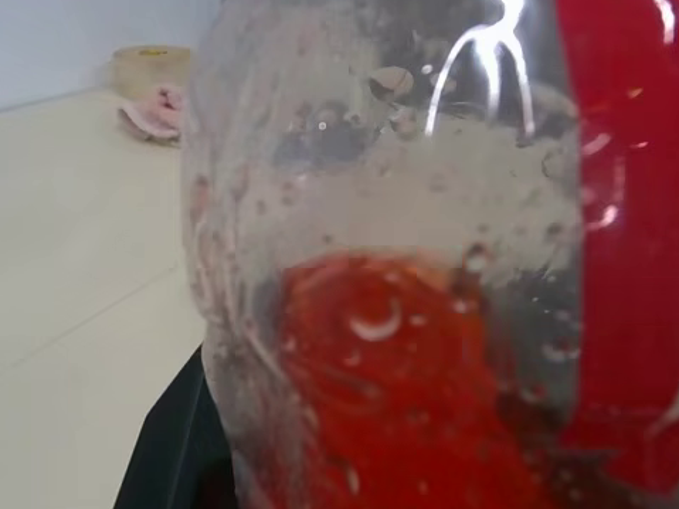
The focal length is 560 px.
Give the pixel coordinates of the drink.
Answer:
[399, 460]

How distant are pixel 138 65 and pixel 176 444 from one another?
0.677 metres

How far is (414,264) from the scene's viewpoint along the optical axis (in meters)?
0.078

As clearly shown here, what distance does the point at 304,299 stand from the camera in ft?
0.222

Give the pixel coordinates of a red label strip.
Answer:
(638, 175)

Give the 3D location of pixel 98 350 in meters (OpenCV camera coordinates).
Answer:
(-0.132, 0.053, 0.300)

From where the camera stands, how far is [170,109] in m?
0.550

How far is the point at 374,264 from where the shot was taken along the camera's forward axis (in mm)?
77

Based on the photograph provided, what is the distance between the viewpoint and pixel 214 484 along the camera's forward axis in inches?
2.48

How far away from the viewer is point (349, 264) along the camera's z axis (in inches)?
2.95

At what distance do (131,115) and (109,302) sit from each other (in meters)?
0.280

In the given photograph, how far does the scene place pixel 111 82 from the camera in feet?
2.354

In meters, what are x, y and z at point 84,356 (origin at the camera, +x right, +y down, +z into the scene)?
(-0.138, 0.055, 0.296)

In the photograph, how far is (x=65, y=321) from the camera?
31.9 cm
